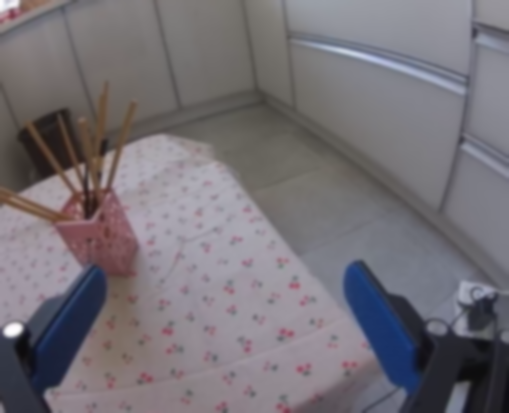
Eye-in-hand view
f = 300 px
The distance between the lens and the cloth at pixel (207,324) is 30.6 centimeters.
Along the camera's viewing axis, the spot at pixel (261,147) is 113.3 centimeters out.
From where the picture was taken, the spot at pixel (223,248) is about 39.3 centimeters away.
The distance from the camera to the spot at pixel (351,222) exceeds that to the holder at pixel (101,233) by 44.1 centimeters.
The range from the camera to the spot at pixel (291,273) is 34.8 centimeters.
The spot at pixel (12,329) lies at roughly 5.4 centimeters from the camera.
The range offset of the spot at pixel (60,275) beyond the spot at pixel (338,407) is 8.1 centimeters.
